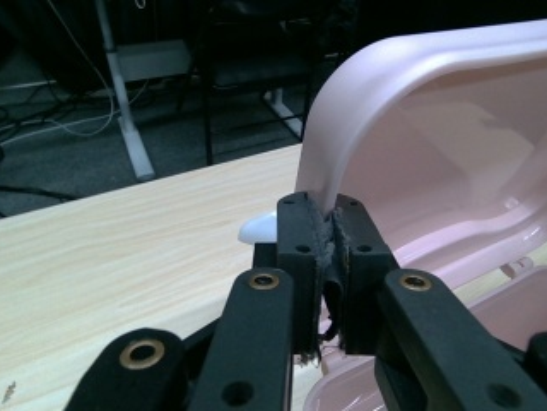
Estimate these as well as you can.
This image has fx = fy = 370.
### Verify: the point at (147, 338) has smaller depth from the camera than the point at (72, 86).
yes

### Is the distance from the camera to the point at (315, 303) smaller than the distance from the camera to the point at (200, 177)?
yes

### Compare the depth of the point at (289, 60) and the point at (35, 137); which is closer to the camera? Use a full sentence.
When the point at (289, 60) and the point at (35, 137) are compared by distance to the camera, the closer is the point at (289, 60).

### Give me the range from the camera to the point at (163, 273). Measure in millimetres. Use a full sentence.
The camera depth at the point at (163, 273) is 388 mm.

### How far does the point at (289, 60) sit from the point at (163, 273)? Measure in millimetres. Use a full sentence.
A string stretched from the point at (163, 273) to the point at (289, 60) would measure 1133 mm.

